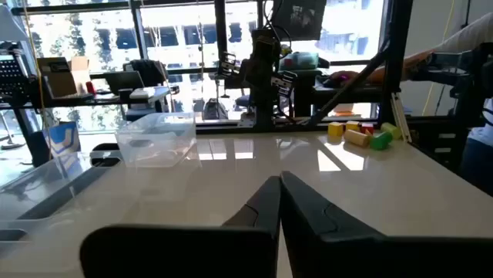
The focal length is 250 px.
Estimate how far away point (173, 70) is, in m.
3.471
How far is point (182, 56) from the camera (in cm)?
342.6
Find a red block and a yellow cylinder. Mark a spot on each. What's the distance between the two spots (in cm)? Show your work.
Red block: at (367, 127), depth ~ 69.0 cm
Yellow cylinder: at (355, 137), depth ~ 64.1 cm
Offset in the image plane ~ 6.2 cm
Depth offset = 69.0 - 64.1 = 4.9 cm
Total distance = sqrt(offset in the image plane**2 + depth offset**2) = sqrt(6.2**2 + 4.9**2) = 7.9 cm
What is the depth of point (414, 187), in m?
0.429
